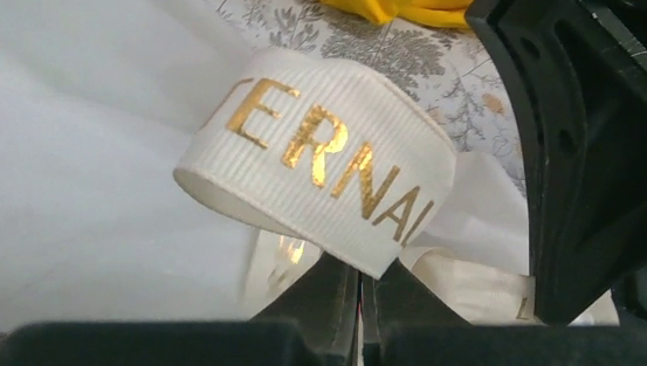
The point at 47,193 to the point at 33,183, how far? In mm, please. About 6 mm, straight-line.
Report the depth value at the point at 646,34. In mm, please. Depth: 128 mm.
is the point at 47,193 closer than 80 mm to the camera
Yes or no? no
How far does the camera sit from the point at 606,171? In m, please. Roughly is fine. 0.15 m, roughly.
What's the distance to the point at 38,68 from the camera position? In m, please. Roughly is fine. Maybe 0.23 m.
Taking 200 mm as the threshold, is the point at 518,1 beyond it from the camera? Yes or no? no
